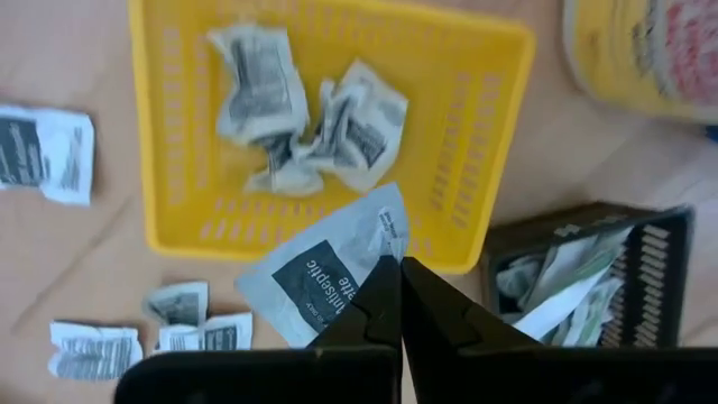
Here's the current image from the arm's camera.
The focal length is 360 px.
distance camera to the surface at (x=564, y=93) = 0.209 m
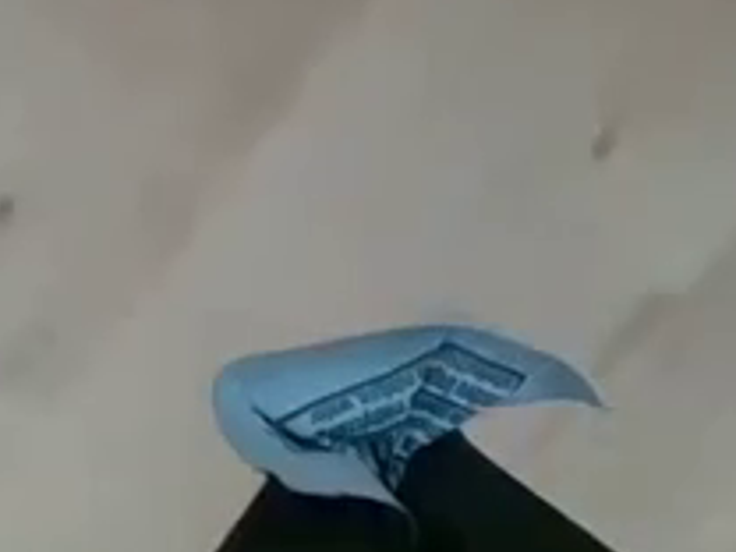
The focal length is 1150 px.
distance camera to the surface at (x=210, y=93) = 0.210 m
